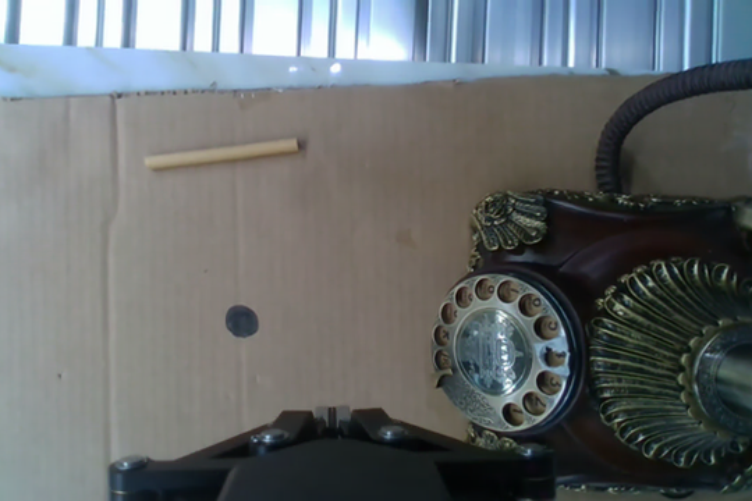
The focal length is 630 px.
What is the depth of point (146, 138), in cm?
42.2
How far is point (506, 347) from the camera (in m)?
0.322
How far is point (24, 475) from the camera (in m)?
0.415
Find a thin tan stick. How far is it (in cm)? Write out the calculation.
Pixel: (222, 153)
Edge pixels: (145, 164), (297, 145)
Span in pixels = sqrt((297 - 145)^2 + (164 - 145)^2) = 153 px
Physical span: about 10.1 cm
Distance = focal length * physical span / span in pixels = 630 * 10.1 / 153 = 41.6 cm
